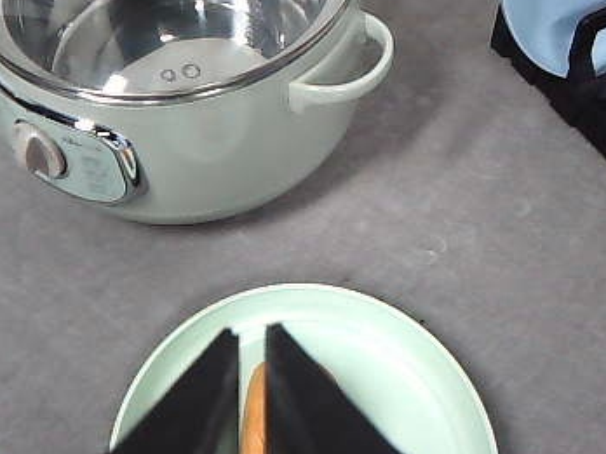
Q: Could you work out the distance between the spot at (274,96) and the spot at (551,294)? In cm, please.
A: About 20.9 centimetres.
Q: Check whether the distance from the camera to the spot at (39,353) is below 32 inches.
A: yes
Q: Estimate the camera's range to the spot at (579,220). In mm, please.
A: The spot at (579,220) sits about 519 millimetres away.
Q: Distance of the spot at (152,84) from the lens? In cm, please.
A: It's 56.2 centimetres away.
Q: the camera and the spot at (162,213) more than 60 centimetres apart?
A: no
